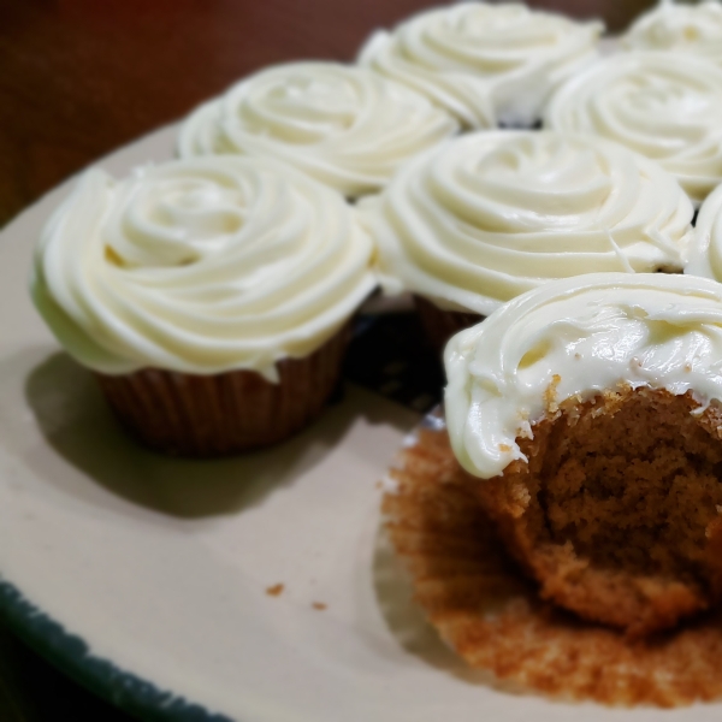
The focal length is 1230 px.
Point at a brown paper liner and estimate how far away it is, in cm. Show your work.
Position in the image: (224, 404)
Edges: (118, 416), (335, 385)
Span in pixels = √((335 - 118)² + (416 - 385)²) = 219 px
Real span ≈ 4.9 cm
Depth = focal length × real span / span in pixels = 1230 × 4.9 / 219 = 27.5 cm
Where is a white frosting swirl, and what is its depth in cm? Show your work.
Position in the image: (200, 268)
Edges: (31, 278), (371, 254)
Span in pixels = √((371 - 31)² + (278 - 254)²) = 341 px
Real span ≈ 7.4 cm
Depth = focal length × real span / span in pixels = 1230 × 7.4 / 341 = 26.7 cm
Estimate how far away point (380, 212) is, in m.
0.29
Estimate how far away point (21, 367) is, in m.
0.29
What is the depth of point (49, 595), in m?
0.23
